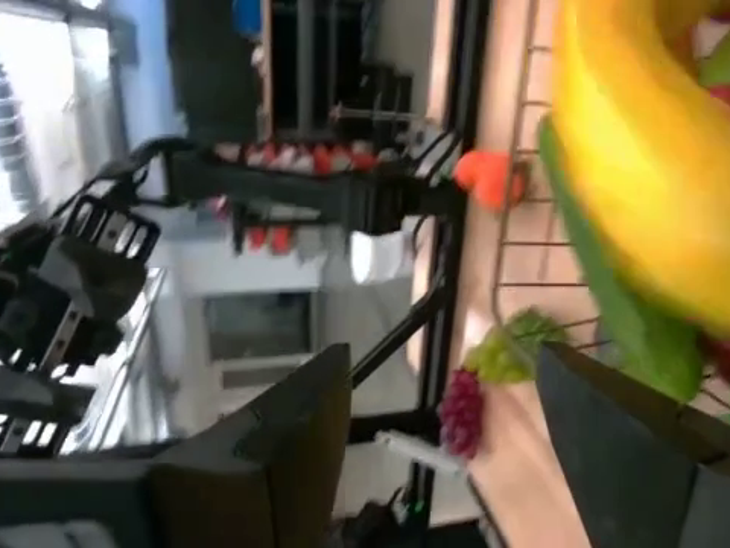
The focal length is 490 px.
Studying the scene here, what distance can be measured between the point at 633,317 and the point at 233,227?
257.8 centimetres

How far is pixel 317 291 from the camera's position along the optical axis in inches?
222.17

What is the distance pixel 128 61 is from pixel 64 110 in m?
0.66

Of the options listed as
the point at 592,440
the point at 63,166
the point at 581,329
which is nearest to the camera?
the point at 592,440

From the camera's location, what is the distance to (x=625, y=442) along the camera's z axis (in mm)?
69

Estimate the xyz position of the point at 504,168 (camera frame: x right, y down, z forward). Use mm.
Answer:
(140, -106, 484)

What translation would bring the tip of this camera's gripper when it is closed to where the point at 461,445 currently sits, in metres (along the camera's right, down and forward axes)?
(0.109, 0.204, 0.522)

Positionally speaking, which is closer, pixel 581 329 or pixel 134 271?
pixel 134 271

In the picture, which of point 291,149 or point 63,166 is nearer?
point 291,149

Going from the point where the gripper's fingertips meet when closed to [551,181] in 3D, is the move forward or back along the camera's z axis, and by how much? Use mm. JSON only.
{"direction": "forward", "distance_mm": 157}

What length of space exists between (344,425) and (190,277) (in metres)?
5.50

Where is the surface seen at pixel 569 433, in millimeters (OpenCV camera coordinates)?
(38, 29, 87)

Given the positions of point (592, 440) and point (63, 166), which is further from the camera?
point (63, 166)

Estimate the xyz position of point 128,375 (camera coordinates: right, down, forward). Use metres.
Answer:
(-2.289, 0.984, 4.895)

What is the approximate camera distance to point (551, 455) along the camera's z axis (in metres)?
0.47

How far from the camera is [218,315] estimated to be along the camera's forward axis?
5.40 m

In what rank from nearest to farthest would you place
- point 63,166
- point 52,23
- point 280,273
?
point 52,23 → point 63,166 → point 280,273

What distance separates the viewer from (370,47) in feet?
13.39

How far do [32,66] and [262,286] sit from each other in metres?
2.70

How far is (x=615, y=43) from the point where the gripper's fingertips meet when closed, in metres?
0.18

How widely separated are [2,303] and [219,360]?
5.35 metres

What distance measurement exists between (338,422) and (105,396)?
5.14 metres

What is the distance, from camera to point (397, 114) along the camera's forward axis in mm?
3446

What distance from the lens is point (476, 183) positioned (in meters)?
0.50

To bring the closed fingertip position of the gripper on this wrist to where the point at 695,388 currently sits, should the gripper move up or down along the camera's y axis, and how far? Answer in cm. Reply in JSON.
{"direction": "down", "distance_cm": 3.3}

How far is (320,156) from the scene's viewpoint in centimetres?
329.8

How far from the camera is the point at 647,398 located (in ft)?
0.24
